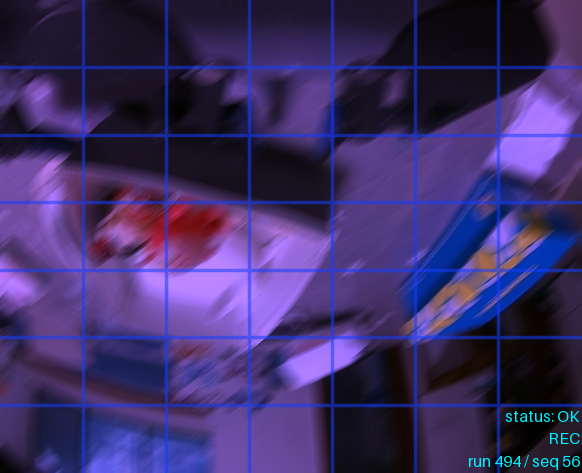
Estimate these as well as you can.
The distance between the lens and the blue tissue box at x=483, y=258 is 21.4 centimeters.
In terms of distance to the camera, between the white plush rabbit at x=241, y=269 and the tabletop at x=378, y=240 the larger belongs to the tabletop.
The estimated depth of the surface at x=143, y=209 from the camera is 18.2 centimeters.
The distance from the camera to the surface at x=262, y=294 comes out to 30.8 centimeters.
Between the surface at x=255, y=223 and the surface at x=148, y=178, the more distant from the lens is the surface at x=255, y=223.
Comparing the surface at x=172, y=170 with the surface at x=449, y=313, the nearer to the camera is the surface at x=172, y=170.
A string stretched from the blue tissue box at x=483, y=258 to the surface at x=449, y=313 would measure 8.2 centimeters.
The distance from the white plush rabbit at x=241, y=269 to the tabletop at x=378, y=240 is 16.0 centimeters.
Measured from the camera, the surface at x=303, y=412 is 164.8 centimeters away.
